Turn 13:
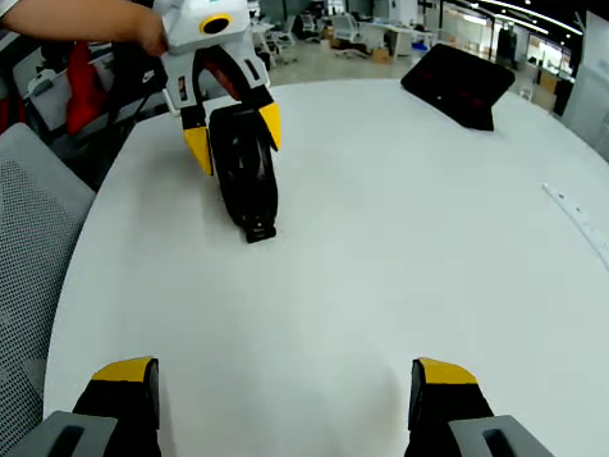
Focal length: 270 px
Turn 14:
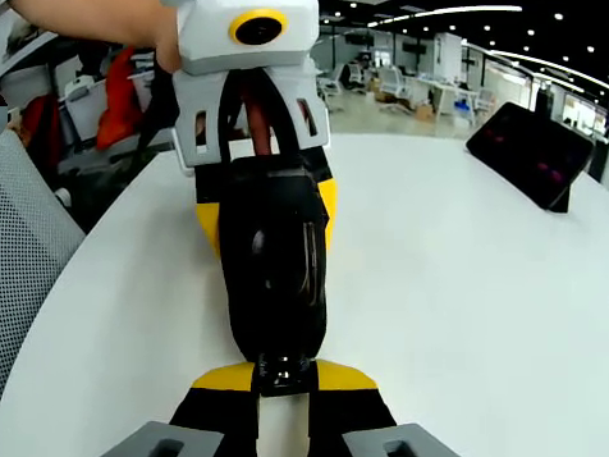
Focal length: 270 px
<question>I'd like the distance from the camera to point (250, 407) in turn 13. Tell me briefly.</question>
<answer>It's 12.3 cm away.</answer>
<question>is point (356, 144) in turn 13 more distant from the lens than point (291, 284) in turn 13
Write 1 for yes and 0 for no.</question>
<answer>1</answer>
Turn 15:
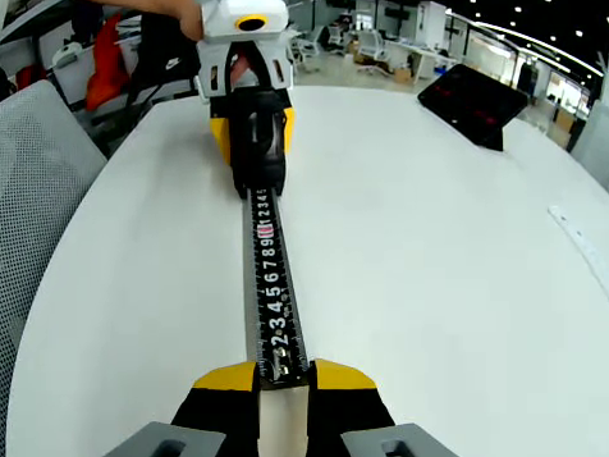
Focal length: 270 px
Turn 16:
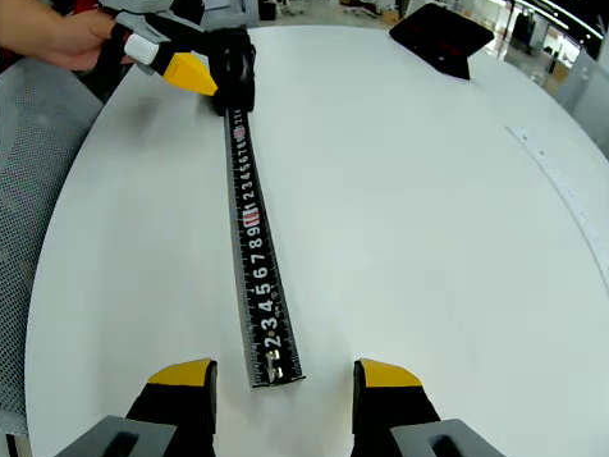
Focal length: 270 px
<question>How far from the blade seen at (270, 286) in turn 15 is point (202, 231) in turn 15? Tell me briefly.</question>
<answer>Roughly 8.4 cm.</answer>
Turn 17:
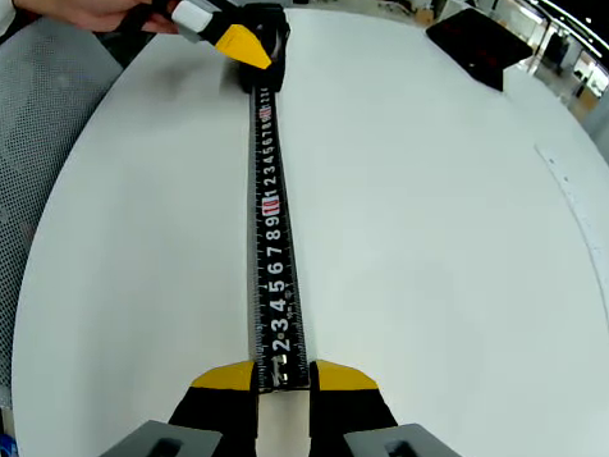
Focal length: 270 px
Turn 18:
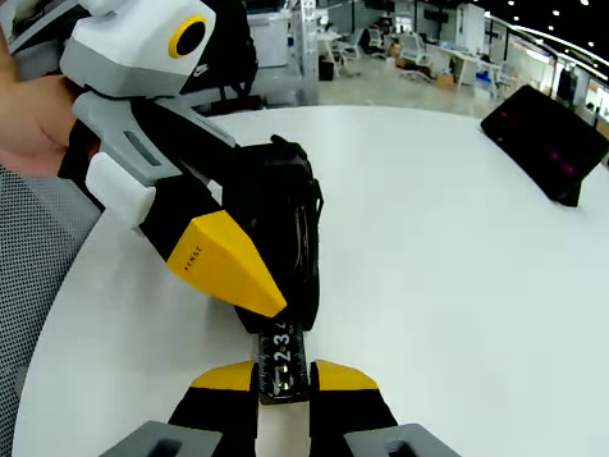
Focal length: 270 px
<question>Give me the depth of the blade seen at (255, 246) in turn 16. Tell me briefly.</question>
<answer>It's roughly 16.1 cm from the lens.</answer>
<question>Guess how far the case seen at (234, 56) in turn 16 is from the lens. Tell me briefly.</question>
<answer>I'd say 21.6 cm.</answer>
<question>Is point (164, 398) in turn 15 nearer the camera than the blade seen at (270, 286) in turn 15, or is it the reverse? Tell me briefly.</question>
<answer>That would be point (164, 398) in turn 15.</answer>
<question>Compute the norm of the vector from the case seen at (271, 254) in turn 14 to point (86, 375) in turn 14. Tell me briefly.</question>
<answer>~14.4 cm</answer>
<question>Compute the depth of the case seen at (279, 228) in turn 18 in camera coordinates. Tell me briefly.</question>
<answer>I'd say 12.8 cm.</answer>
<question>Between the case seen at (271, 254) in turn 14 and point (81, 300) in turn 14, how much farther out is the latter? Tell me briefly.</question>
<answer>Around 4.7 cm deeper.</answer>
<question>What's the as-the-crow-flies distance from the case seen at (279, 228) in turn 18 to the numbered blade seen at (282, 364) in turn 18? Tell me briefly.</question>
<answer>About 6.3 cm.</answer>
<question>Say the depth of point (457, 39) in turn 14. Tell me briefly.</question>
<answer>It's 376.0 cm away.</answer>
